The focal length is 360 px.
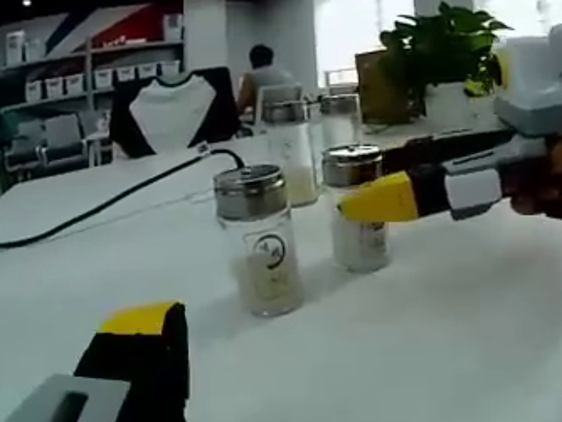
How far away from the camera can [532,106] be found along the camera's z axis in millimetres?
156

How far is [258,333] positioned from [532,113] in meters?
0.208

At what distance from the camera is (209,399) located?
15.8 cm

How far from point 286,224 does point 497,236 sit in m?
0.186

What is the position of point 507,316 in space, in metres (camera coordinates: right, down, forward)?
(0.123, 0.067, 0.167)

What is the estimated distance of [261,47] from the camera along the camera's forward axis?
2749mm

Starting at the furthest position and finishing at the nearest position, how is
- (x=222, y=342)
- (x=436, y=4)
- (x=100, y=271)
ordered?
(x=436, y=4)
(x=100, y=271)
(x=222, y=342)

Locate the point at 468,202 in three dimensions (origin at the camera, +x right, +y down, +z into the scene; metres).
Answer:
(0.103, -0.003, 0.177)

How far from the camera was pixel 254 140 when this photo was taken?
3.586 ft

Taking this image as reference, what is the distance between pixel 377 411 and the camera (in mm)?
135

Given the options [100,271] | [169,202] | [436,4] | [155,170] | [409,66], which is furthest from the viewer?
[436,4]

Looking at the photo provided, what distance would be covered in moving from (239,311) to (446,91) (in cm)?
82.5

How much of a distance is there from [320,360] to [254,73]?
2808mm

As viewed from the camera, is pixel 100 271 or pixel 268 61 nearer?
pixel 100 271

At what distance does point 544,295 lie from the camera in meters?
0.172

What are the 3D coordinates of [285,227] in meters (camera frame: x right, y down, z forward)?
(0.002, 0.010, 0.211)

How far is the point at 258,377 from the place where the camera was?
17.1 cm

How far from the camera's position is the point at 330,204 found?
0.832 feet

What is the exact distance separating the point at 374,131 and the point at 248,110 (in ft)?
6.637

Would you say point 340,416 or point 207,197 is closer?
point 340,416

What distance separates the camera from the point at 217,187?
204 millimetres

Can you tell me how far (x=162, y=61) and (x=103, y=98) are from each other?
986 mm

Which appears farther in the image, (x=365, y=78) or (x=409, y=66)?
(x=365, y=78)
